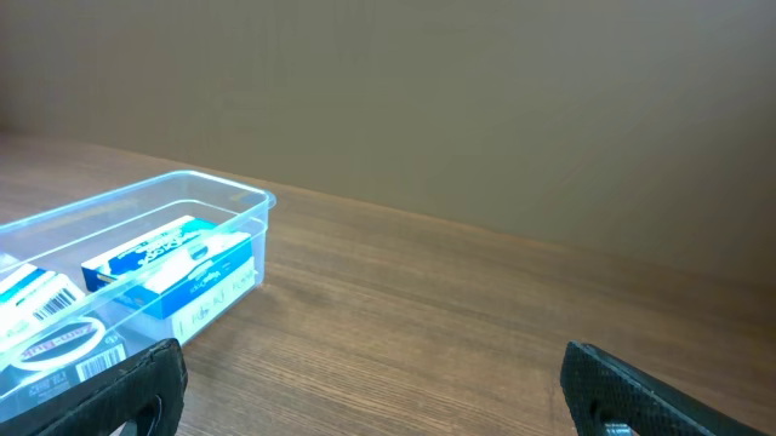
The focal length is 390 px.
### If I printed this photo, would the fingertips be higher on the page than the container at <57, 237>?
No

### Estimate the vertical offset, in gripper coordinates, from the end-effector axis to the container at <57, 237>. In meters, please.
0.080m down

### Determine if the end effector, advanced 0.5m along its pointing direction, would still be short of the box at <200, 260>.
No

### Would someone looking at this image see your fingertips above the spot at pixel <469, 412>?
Yes

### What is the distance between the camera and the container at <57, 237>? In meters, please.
0.325m

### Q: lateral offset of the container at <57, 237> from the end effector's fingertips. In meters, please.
0.274m to the left

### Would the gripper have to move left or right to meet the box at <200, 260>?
Left

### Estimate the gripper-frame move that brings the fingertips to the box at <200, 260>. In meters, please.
0.156m to the left, 0.099m down, 0.211m forward

